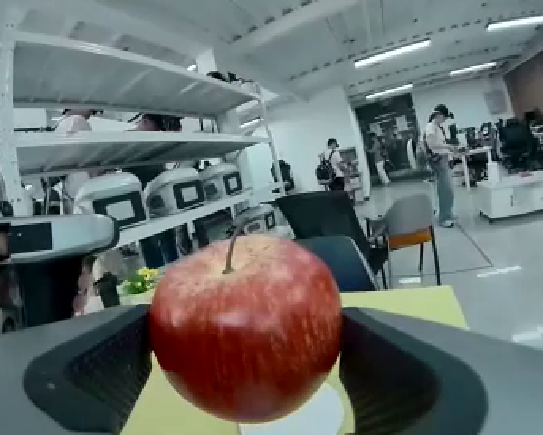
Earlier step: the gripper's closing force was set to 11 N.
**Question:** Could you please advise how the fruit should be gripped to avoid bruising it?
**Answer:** Gently, with light, even pressure

**Question:** Does the camera see the spot at x=236, y=54 from a shorter distance than the spot at x=37, y=65? (Y/N)
**Answer:** N

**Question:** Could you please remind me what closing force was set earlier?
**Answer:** 11 N

**Question:** In terms of distance from the camera, by what margin does the spot at x=429, y=198 exceed the apple near x=247, y=328? Tell me briefly.
**Answer:** Just about 1428mm.

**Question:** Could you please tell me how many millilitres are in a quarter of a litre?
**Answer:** 250 millilitres

**Question:** Please compare the spot at x=385, y=15 and the spot at x=165, y=38 and say which is nearer to the camera. Answer in a sentence.
**Answer:** The closer one is the spot at x=165, y=38.

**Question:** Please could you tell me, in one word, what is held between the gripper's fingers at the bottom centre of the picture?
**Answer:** Apple

**Question:** Give me the depth of the spot at x=192, y=355. Answer in a sentence.
**Answer:** I'd say 69mm.

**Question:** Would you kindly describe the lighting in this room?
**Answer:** The room is brightly lit by long ceiling lights.

